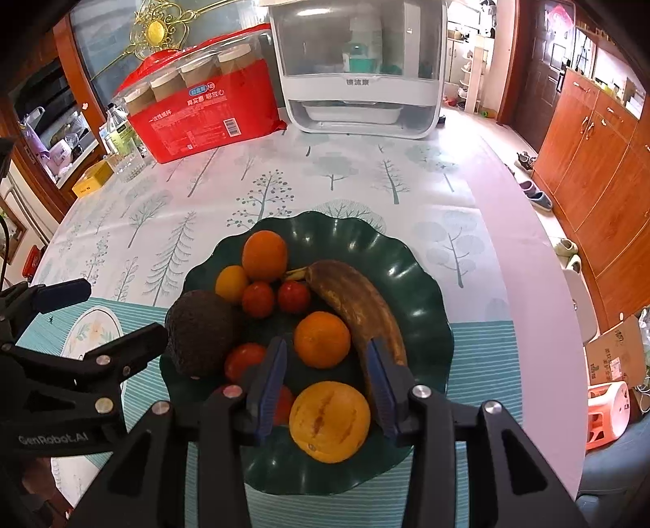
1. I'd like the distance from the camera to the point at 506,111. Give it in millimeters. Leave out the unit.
1746
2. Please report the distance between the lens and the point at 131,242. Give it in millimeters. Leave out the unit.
295
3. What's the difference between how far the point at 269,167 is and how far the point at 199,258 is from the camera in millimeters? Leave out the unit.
73
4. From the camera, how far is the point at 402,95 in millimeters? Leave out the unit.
270
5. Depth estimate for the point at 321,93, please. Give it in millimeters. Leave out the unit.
291
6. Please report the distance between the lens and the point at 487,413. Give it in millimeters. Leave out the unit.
61
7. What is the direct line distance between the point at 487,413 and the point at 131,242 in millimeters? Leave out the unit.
437
